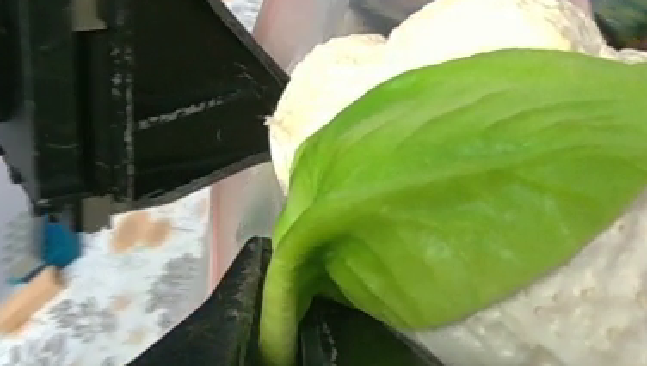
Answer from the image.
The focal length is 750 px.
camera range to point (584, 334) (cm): 9
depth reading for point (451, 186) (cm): 9
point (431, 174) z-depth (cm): 9
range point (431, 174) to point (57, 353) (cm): 60
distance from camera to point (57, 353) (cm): 62
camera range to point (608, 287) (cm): 9
